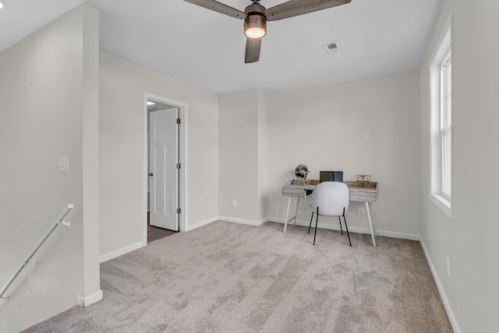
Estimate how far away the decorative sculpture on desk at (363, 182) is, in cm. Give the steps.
Edge pixels: (355, 181), (371, 181)
Physical size ≈ 23.9 cm
Apparent size = 371 - 355 = 16 px
Focal length ≈ 260 px
Depth = focal length · physical size / apparent size = 260 · 23.9 / 16 = 388.4 cm
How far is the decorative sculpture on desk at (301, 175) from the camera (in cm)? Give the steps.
Edge pixels: (300, 164), (300, 184)
Physical size ≈ 33.0 cm
Apparent size = 184 - 164 = 20 px
Depth = focal length · physical size / apparent size = 260 · 33.0 / 20 = 429.0 cm
